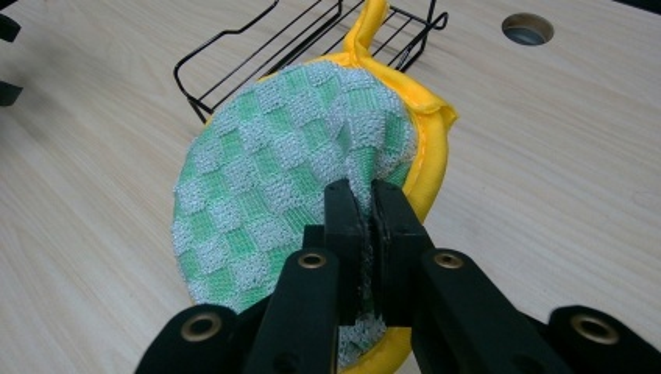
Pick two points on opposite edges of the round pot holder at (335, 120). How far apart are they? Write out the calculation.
Physical span ≈ 12.5 cm
Opposite edges: (175, 250), (426, 90)
Span in pixels = √((426 − 175)² + (250 − 90)²) = 298 px
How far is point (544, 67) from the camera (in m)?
0.318
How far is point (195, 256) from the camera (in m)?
0.138
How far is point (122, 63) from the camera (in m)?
0.371
